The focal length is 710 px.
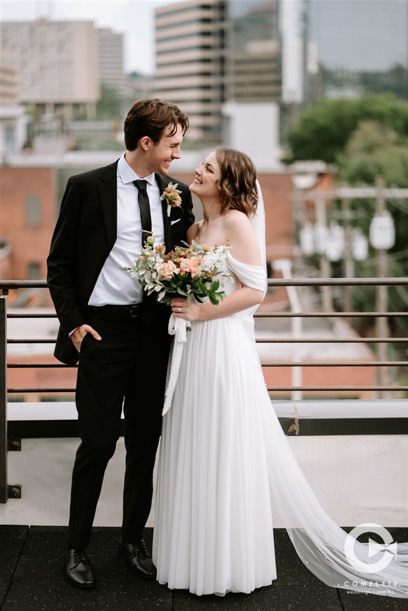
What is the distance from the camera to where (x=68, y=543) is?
10.4 ft

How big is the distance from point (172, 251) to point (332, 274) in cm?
4410

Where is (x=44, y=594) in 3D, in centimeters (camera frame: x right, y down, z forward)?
(-68, 124, 302)

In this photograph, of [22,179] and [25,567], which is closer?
[25,567]

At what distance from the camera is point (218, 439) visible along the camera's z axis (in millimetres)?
2965

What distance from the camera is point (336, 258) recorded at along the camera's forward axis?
2325 centimetres

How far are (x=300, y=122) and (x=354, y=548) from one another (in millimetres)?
70866

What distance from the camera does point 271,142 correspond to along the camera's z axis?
7369cm

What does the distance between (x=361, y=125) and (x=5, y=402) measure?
59.2 meters

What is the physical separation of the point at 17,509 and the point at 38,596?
74cm

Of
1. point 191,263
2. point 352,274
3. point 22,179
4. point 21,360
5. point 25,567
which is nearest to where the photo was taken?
point 191,263

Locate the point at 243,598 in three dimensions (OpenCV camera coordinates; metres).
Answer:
(0.17, 1.25, 3.01)

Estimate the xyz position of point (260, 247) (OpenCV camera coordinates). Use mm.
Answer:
(243, -253, 3053)

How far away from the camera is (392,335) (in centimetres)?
4325

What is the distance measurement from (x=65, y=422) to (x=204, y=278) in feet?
4.30

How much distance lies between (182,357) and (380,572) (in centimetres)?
133

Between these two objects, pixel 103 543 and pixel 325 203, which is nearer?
pixel 103 543

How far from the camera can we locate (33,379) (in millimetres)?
35906

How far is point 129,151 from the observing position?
2984 mm

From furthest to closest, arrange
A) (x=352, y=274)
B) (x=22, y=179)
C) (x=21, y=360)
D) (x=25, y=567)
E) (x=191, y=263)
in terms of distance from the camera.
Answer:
1. (x=22, y=179)
2. (x=352, y=274)
3. (x=21, y=360)
4. (x=25, y=567)
5. (x=191, y=263)

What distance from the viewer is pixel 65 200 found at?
292cm

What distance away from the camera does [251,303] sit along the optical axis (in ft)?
9.72
